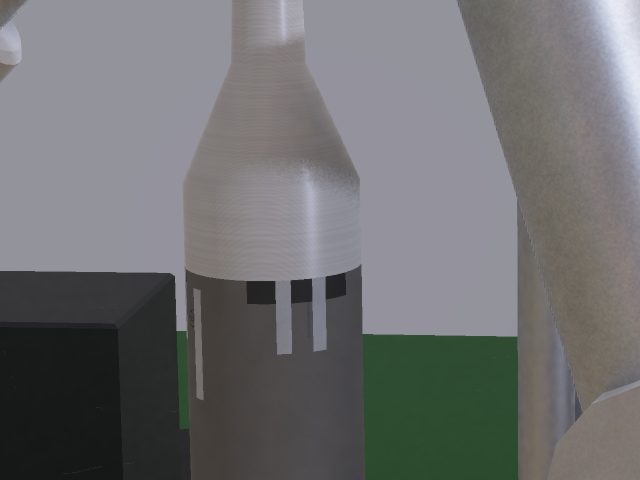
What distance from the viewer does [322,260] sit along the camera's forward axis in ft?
3.211

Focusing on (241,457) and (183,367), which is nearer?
(241,457)

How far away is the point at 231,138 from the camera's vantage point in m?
0.977

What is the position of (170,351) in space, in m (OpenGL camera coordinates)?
(-0.144, -0.108, -2.267)

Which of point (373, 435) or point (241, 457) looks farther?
point (373, 435)

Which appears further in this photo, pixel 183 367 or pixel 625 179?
pixel 183 367

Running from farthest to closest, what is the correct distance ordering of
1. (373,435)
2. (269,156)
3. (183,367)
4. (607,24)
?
(183,367), (373,435), (269,156), (607,24)

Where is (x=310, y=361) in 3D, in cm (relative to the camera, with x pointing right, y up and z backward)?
(-0.4, -5.1, -98.3)

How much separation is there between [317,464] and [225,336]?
0.220 ft

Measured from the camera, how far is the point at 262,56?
979 millimetres

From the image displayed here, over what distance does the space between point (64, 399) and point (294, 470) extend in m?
1.110

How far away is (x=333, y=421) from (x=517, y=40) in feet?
1.296

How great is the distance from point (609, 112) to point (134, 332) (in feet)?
4.997

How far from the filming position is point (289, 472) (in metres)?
0.989

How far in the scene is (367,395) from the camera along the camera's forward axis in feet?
16.395

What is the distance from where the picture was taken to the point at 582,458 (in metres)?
0.626

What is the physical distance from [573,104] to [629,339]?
6.4 cm

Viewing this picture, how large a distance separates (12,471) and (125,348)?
0.494 ft

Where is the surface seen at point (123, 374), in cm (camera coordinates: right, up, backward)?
(-17.4, -11.9, -208.0)

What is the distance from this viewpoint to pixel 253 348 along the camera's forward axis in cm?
98.0

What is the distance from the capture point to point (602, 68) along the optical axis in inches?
24.42

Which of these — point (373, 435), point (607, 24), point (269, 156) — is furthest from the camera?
point (373, 435)

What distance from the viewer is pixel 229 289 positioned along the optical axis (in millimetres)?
979
